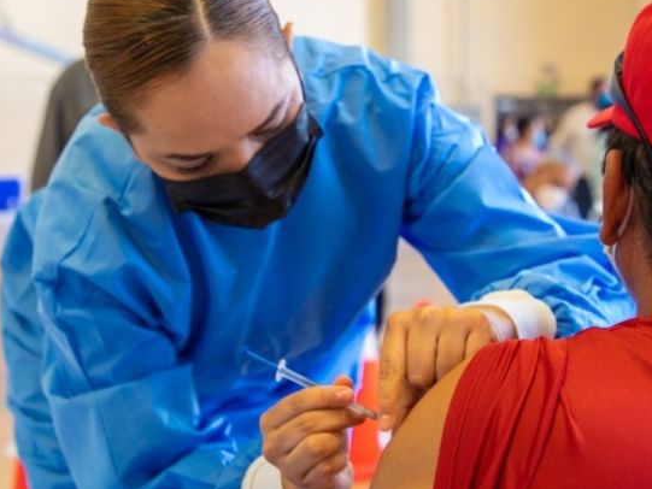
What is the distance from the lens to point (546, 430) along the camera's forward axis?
2.54 feet

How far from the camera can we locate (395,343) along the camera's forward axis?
0.94 m

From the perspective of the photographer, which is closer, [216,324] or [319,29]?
[216,324]

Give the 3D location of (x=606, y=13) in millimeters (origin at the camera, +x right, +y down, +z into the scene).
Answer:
(2613, -2148, 10770)

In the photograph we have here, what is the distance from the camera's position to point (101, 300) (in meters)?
1.21

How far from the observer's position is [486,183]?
52.8 inches

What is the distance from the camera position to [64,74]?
2681mm

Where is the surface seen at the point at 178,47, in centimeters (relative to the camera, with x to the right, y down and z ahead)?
(-13, -17, 103)

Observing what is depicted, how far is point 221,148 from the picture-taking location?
112 cm

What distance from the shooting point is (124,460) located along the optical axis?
116 centimetres

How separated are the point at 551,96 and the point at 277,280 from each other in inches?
380

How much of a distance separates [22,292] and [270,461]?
66cm

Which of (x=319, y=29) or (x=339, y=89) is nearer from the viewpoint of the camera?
(x=339, y=89)

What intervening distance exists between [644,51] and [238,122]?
41 centimetres

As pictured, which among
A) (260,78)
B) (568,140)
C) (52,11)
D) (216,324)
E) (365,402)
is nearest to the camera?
(260,78)

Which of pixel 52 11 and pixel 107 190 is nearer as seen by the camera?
pixel 107 190

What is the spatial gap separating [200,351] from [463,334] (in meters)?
0.50

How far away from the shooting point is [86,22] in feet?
3.57

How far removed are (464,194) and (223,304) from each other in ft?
0.99

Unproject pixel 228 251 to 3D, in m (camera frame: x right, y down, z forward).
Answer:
(-0.11, 0.01, 1.32)

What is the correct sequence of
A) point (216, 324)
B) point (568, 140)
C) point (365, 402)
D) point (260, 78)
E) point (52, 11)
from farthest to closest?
point (52, 11), point (568, 140), point (365, 402), point (216, 324), point (260, 78)

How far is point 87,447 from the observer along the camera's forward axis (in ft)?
3.95

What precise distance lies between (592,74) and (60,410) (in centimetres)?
1020
